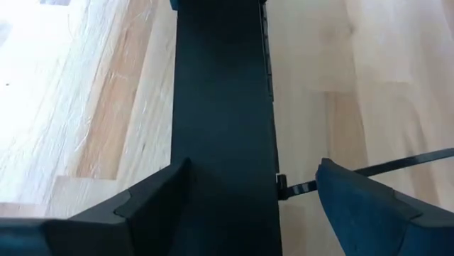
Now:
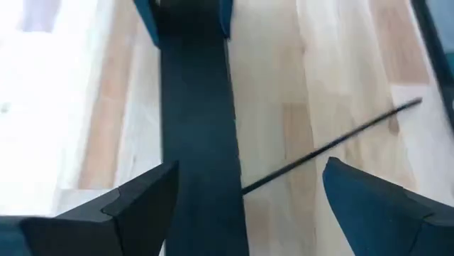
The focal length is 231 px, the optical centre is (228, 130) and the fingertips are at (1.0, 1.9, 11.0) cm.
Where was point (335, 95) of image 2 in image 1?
[391, 83]
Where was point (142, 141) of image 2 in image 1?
[153, 124]
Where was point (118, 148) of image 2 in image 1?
[126, 131]
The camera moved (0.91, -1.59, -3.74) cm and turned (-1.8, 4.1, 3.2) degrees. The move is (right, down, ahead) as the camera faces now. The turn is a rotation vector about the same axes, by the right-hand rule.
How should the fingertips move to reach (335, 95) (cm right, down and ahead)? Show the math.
In image 1: (391, 83)
Lens distortion: small
With the camera's turn undone = (391, 83) rotated by (1.8, -4.1, -3.2) degrees = (366, 69)
Disparity in x = 366 - 335 = 31 px
Pixels from centre = 366 - 228 = 138 px
Depth = (focal length * move right - pixels from centre * move ahead) / disparity = (231 * 0.91 - 138 * (-3.74)) / 31 = (210.21 - (-516.12)) / 31 = 726.33 / 31 = 23.4 cm
Right of the camera = (x - centre x) * depth / focal length = (335 - 228) * 23.4 / 231 = 10.8 cm
Down from the camera = (y - centre y) * depth / focal length = (95 - 130) * 23.4 / 231 = -3.5 cm
From the fingertips = (right, down, depth) - fingertips = (10.8, -3.5, 23.4) - (1.0, 1.9, 11.0) = (9.8, -5.4, 12.4) cm
Between the fingers? no
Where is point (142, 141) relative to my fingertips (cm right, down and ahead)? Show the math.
In image 1: (153, 124)
Lens distortion: small
With the camera's turn undone = (153, 124) rotated by (1.8, -4.1, -3.2) degrees = (134, 121)
Disparity in y = 121 - 141 = -20 px
Pixels from centre = 121 - 130 = -9 px
Depth = (focal length * move down - pixels from centre * move ahead) / disparity = (231 * (-1.59) - (-9) * (-3.74)) / (-20) = (-367.29 - 33.66) / (-20) = -400.95 / (-20) = 20.0 cm
Right of the camera = (x - centre x) * depth / focal length = (142 - 228) * 20.0 / 231 = -7.4 cm
Down from the camera = (y - centre y) * depth / focal length = (141 - 130) * 20.0 / 231 = 1.0 cm
From the fingertips = (right, down, depth) - fingertips = (-7.4, 1.0, 20.0) - (1.0, 1.9, 11.0) = (-8.4, -0.9, 9.0) cm
Between the fingers? no
